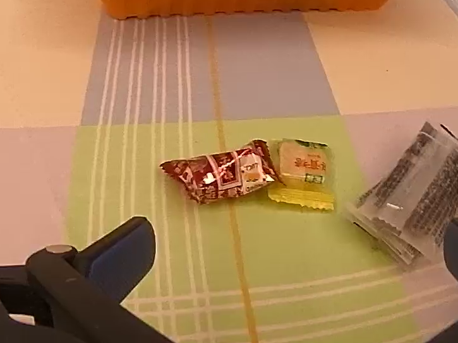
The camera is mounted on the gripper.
If things can only be pushed leftward in the camera's view, which of the red candy located at column 220, row 171 or the yellow candy located at column 304, row 173 should be pushed to widen the gap between them?
[A] the red candy
[B] the yellow candy
[A] the red candy
Wedging a spacer between the red candy located at column 220, row 171 and the yellow candy located at column 304, row 173, should it be placed just left or right of the yellow candy located at column 304, row 173 in the image?
[A] left
[B] right
[A] left
